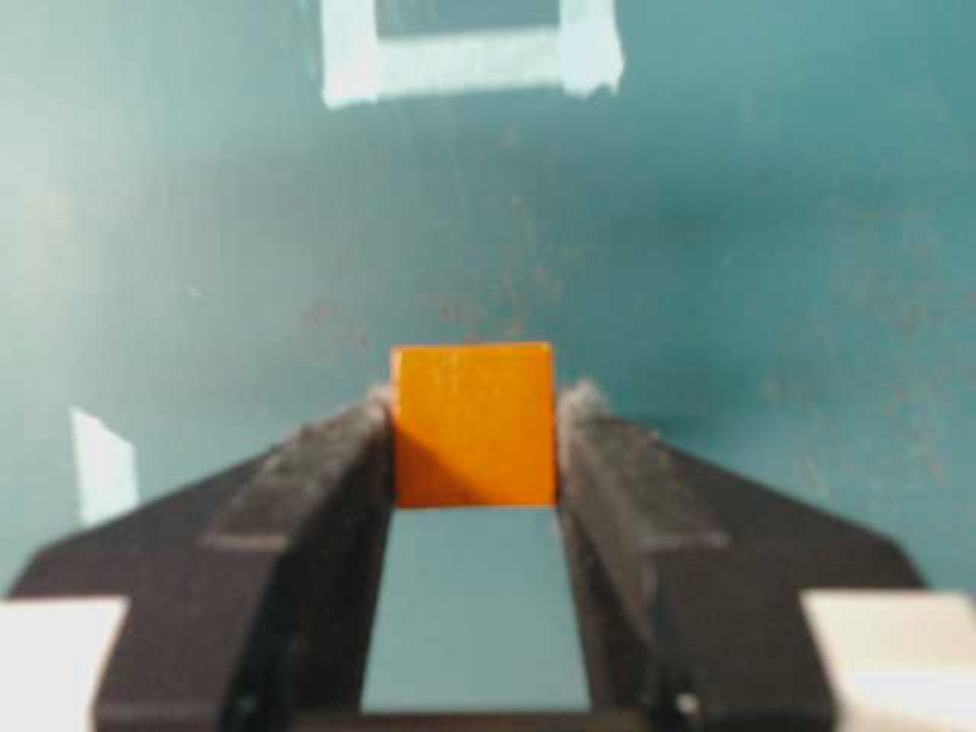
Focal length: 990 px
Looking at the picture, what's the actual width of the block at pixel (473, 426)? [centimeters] 2.4 cm
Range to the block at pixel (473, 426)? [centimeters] 14.5 cm
